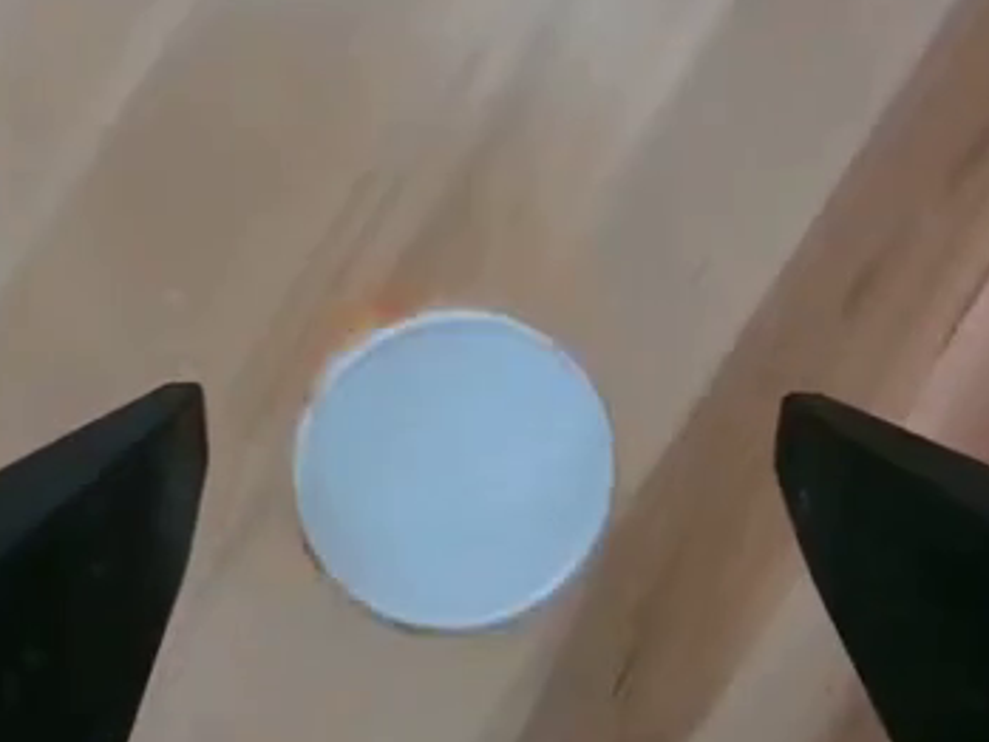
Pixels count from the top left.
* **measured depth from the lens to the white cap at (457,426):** 5.0in
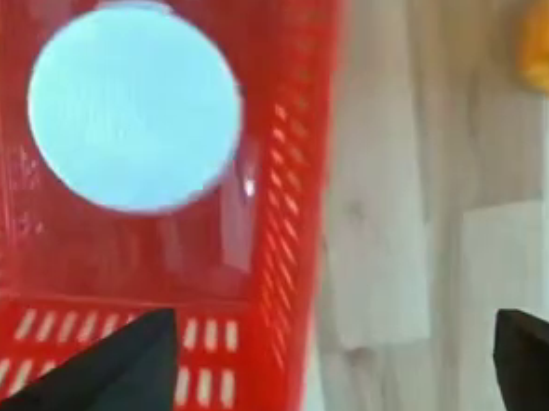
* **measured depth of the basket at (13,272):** 8.2in
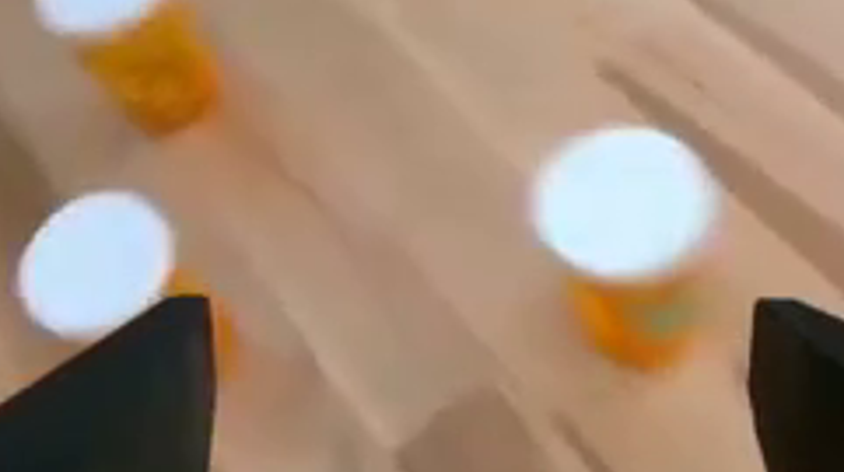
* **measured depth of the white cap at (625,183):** 11.5in
